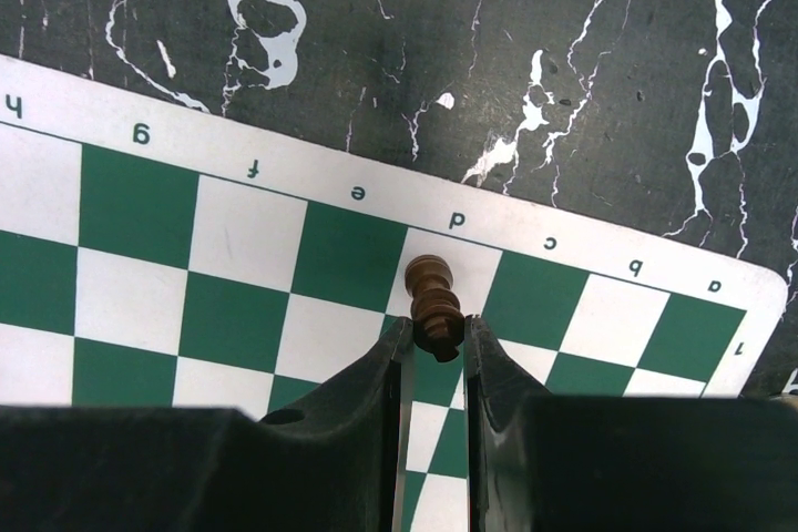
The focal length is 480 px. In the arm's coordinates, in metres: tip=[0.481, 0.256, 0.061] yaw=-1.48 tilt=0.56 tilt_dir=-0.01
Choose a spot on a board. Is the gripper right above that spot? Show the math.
Board: pixel (206, 243)
Spot straight below the gripper: (438, 327)
Error right in the image: about -0.083 m
Error up in the image: about 0.019 m
Image right, in the arm's axes = (cos(yaw), sin(yaw)) = (cos(-1.48), sin(-1.48)) = (0.091, -0.996)
Image up, in the arm's axes = (-sin(yaw), cos(yaw)) = (0.996, 0.091)
Move = error right * image right + error up * image up = -0.083 * (0.091, -0.996) + 0.019 * (0.996, 0.091) = (0.011, 0.084) m
Goal = tip + move = (0.481, 0.256) + (0.011, 0.084) = (0.492, 0.340) m
Distance to move = sqrt(0.011^2 + 0.084^2) = 0.085 m
Lined up (within 0.02 m)? 0.085 >= 0.02, so no
